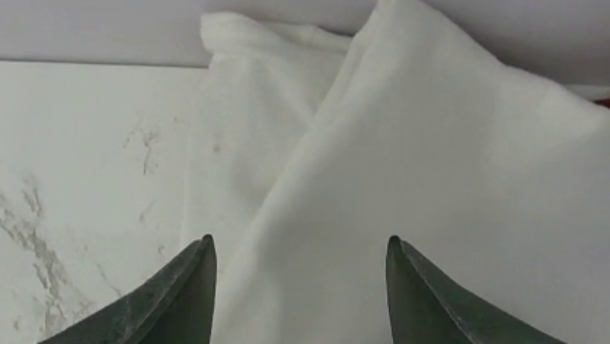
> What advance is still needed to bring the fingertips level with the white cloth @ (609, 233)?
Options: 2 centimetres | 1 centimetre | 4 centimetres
2 centimetres
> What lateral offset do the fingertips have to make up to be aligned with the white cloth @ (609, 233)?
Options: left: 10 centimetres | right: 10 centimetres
right: 10 centimetres
